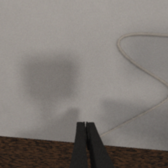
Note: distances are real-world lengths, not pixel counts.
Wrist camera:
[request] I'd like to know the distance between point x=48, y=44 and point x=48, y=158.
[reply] 1.339 metres
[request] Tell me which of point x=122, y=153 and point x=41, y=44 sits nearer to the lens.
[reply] point x=41, y=44
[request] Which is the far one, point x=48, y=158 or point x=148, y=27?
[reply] point x=48, y=158
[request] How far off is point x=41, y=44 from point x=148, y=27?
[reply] 0.121 metres
